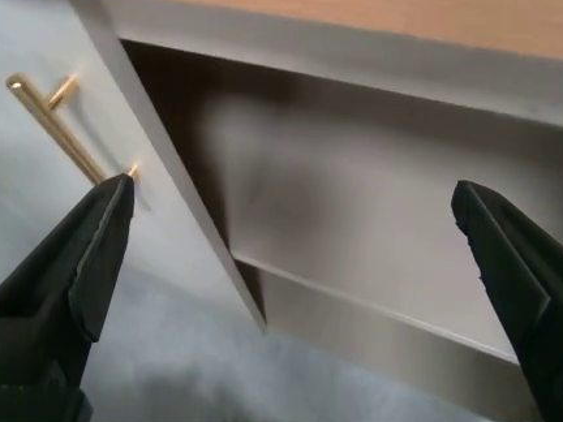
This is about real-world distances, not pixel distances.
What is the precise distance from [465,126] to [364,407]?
505 millimetres

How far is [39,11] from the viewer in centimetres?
21.7

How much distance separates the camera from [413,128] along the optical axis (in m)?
0.554

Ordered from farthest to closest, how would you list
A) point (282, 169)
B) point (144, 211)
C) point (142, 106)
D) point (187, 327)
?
point (187, 327), point (282, 169), point (144, 211), point (142, 106)

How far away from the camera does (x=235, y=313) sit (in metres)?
0.675

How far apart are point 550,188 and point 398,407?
0.461m

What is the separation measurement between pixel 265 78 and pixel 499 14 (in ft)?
1.714

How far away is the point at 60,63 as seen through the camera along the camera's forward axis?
0.252 meters

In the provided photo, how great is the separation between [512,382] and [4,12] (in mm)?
733

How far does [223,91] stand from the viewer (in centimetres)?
61.5

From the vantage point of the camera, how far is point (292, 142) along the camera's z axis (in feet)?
1.859

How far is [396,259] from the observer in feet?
1.550

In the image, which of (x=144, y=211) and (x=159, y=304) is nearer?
(x=144, y=211)

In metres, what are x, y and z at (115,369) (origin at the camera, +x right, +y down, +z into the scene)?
(-0.333, 0.318, 0.848)

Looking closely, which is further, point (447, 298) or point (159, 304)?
point (159, 304)

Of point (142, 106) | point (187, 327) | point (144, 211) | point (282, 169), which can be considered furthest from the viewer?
point (187, 327)

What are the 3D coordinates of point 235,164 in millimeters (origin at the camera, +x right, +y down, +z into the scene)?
(-61, -61, 559)

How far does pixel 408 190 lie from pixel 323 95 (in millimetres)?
187

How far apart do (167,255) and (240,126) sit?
0.656 feet

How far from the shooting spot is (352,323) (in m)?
0.715

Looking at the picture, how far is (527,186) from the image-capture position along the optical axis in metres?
0.493

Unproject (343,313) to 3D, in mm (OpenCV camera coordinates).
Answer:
(103, 171, 724)

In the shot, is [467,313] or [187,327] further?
[187,327]
